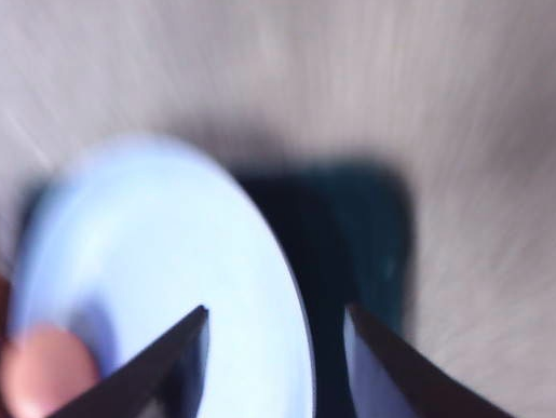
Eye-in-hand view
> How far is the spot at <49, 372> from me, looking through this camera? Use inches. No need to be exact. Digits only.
9
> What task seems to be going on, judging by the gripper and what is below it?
Reaching toward tableware
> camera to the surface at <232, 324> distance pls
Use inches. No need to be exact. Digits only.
9
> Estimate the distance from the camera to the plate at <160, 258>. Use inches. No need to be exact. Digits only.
10
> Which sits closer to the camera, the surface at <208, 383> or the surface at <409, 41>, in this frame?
surface at <409, 41>
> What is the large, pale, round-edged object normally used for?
It looks like a plate, which is used for holding or serving food.
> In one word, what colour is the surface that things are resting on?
Grey
